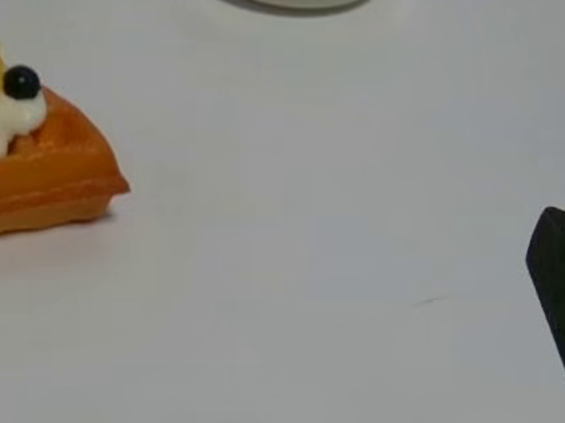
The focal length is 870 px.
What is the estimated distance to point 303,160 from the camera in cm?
36.3

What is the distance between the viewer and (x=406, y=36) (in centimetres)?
45.4

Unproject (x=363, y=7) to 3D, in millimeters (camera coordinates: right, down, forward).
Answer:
(39, -103, 468)

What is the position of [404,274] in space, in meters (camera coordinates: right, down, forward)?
(0.041, 0.023, 0.322)

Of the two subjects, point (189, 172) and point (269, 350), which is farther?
point (189, 172)

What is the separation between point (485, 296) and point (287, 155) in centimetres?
9.7

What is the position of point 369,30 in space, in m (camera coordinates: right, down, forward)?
(0.040, -0.089, 0.453)

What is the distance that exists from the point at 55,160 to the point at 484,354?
0.16 meters

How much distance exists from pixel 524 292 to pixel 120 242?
0.471 ft

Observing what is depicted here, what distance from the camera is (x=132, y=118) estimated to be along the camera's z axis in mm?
366

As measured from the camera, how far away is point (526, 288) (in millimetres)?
329

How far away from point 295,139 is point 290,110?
0.81 inches

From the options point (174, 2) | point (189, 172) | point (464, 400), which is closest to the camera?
point (464, 400)

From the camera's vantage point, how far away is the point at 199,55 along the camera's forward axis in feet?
1.35

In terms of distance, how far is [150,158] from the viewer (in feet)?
1.14

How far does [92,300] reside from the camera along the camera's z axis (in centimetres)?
28.4

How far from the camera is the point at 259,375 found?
27.4cm

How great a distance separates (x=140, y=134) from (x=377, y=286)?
116 millimetres

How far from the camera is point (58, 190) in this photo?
29.0cm

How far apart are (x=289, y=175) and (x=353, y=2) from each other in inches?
5.72

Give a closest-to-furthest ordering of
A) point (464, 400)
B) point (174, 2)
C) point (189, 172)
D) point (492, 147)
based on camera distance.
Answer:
1. point (464, 400)
2. point (189, 172)
3. point (492, 147)
4. point (174, 2)

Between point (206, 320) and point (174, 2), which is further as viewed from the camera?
point (174, 2)
